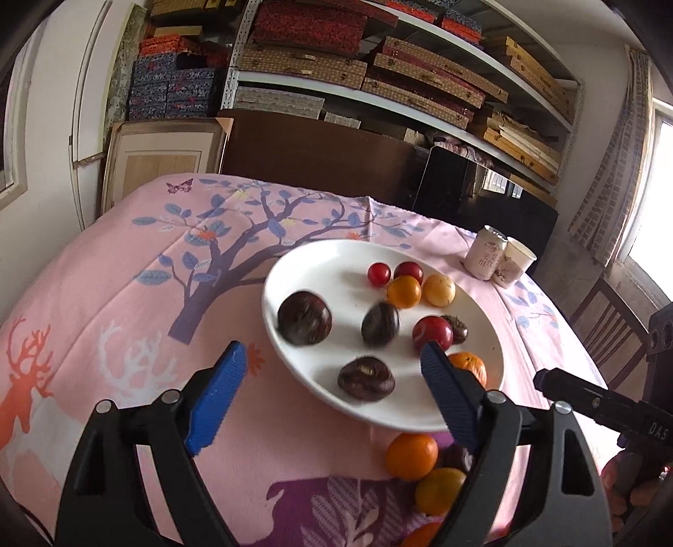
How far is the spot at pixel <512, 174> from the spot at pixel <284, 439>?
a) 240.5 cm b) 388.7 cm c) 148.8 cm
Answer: c) 148.8 cm
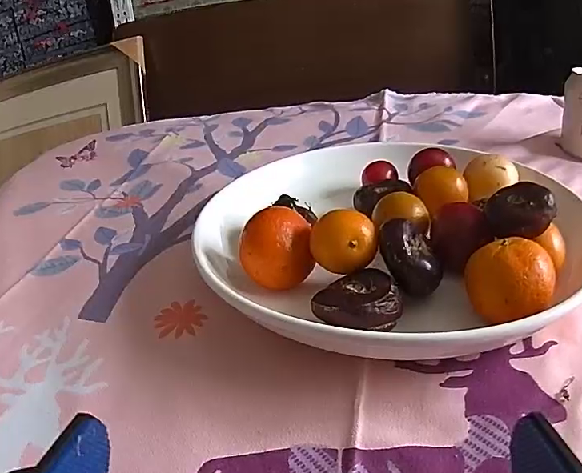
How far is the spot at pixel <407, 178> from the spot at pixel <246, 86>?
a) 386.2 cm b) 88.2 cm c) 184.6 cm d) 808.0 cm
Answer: b) 88.2 cm
